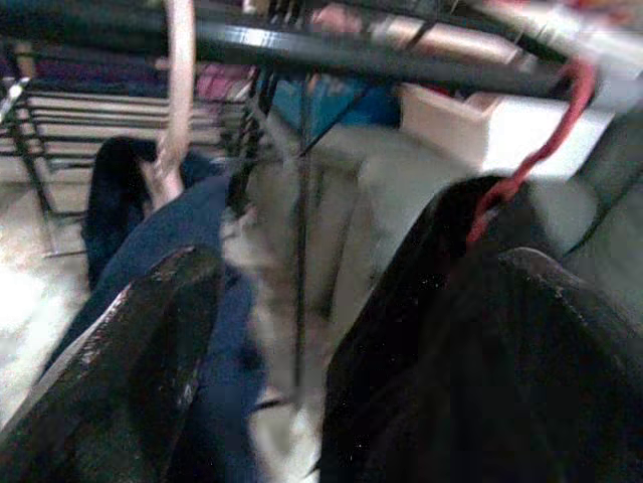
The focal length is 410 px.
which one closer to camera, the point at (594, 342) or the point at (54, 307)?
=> The point at (594, 342)
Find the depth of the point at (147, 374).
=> ~6.4 centimetres
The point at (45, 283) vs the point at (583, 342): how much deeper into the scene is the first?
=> ~96.5 centimetres
